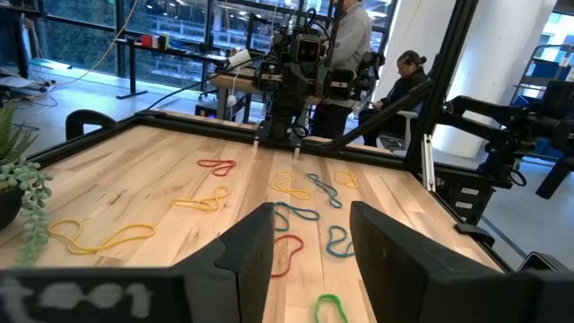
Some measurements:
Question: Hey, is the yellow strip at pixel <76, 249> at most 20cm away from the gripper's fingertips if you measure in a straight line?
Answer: nope

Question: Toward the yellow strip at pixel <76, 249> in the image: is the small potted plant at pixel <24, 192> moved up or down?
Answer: down

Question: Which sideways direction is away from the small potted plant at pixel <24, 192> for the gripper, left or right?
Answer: right

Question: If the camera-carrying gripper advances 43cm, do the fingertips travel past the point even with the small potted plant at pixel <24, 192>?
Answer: yep

